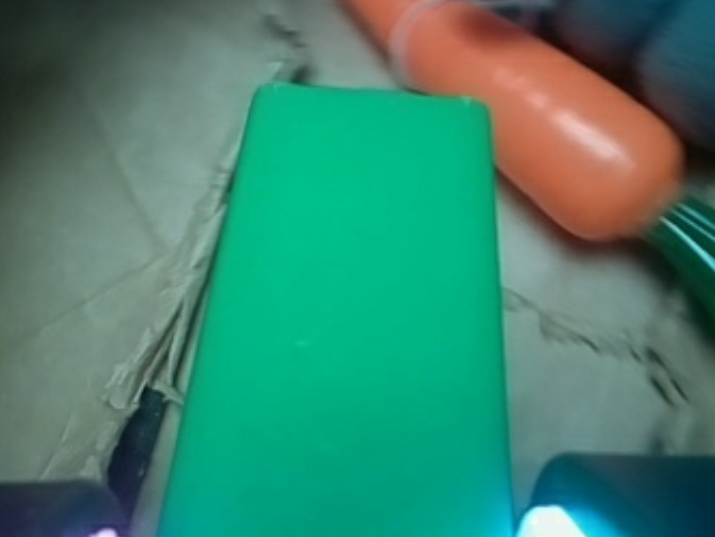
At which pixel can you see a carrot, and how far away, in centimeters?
(538,116), 14.6 centimeters

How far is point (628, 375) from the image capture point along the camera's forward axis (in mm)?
156

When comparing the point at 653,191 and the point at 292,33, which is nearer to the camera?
the point at 653,191

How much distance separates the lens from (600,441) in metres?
0.154

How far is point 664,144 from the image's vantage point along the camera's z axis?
0.464 ft

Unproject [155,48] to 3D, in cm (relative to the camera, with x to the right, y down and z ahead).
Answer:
(-5.0, -5.5, 17.1)

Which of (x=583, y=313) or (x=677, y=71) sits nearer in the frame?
(x=677, y=71)

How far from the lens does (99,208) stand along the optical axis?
0.167 m

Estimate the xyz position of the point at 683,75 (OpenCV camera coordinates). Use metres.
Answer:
(0.060, -0.036, 0.133)

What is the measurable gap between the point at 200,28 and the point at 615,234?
4.22 inches

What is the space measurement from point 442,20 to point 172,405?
0.342 ft

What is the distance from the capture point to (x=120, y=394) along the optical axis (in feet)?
0.519

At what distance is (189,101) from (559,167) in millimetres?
87

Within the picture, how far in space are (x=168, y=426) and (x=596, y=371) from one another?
96mm

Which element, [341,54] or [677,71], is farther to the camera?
[341,54]

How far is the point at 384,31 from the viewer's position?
0.159 m

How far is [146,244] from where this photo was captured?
165 millimetres

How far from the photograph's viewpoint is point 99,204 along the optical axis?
16.7 centimetres

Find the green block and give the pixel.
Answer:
[345, 375]
